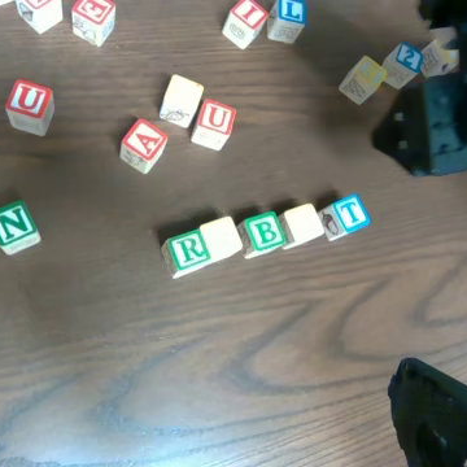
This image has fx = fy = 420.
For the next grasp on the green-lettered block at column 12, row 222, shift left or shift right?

left

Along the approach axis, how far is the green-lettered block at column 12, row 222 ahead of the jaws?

Close to 8.6 in.

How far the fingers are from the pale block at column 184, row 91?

Around 12.8 in to the pale block at column 184, row 91.

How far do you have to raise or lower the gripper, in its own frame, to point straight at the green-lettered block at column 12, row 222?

Move 2.3 in down.

